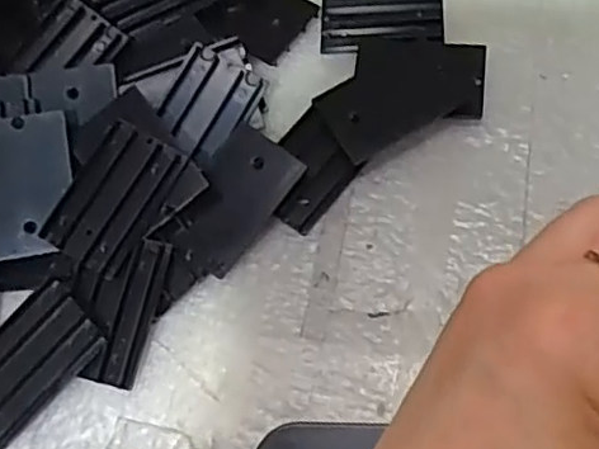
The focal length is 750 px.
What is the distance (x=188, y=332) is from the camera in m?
0.292

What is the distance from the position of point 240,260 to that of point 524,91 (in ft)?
0.448

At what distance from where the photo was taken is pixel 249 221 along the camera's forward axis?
0.298 meters

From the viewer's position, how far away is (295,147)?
0.303m

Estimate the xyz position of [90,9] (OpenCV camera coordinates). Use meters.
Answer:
(-0.091, -0.094, 0.332)

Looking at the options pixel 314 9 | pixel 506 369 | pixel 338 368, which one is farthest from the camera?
pixel 314 9

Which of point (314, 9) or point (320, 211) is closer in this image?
point (320, 211)

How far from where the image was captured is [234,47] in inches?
12.58

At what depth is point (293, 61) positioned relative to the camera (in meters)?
0.329

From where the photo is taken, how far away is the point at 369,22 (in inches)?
13.00

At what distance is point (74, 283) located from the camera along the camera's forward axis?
0.293 m

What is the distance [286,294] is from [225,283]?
24mm

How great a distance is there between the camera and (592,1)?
319 mm

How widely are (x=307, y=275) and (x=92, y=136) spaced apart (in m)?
0.102

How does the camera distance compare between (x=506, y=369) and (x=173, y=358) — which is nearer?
(x=506, y=369)

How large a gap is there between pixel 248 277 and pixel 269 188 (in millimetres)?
36

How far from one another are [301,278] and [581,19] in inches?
6.58

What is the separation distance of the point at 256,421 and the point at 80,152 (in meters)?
0.125

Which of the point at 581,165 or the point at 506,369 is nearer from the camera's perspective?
the point at 506,369

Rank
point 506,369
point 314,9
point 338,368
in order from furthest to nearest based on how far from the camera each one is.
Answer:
1. point 314,9
2. point 338,368
3. point 506,369

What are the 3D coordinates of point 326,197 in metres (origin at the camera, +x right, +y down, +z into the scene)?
(0.011, -0.011, 0.301)

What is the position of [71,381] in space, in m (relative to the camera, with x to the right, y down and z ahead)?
(-0.082, 0.057, 0.287)

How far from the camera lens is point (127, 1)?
1.103 feet
